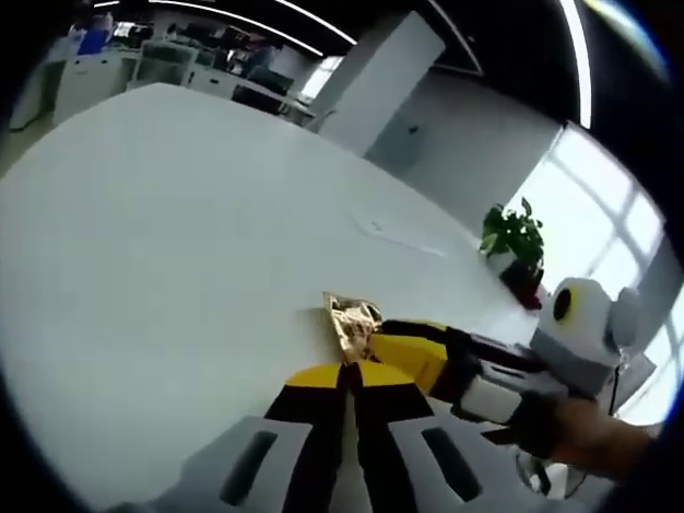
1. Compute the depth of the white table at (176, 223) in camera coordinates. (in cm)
The distance between the lens and the white table at (176, 223) is 12.7 cm.
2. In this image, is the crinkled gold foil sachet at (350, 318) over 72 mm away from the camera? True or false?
true
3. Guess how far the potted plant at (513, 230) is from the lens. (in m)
The camera sees the potted plant at (513, 230) at a depth of 0.765 m.
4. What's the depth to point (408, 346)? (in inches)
The distance from the camera to point (408, 346) is 4.6 in.
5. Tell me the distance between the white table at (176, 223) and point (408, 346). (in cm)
The distance separating the white table at (176, 223) and point (408, 346) is roughly 16.6 cm.
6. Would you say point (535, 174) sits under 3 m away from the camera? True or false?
true
